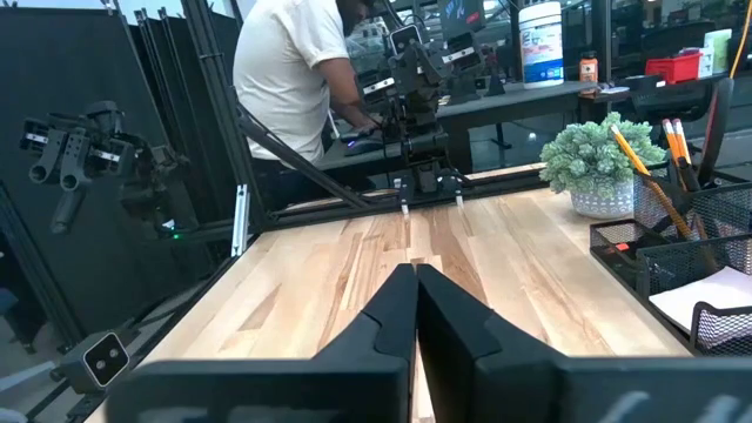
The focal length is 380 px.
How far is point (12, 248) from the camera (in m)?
1.727
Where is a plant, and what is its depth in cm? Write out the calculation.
Location: (589, 165)
Endpoints: (575, 125), (617, 182)
Span in the image = sqrt((617 - 575)**2 + (182 - 125)**2) = 71 px
Physical span ~ 9.9 cm
Distance from the camera = focal length * physical span / span in the image = 380 * 9.9 / 71 = 53.0 cm
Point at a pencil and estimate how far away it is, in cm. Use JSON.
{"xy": [628, 150], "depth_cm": 46.0}
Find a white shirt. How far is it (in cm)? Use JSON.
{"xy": [290, 39], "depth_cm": 108.0}
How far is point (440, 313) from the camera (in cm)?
7.6
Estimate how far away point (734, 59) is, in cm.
207.7
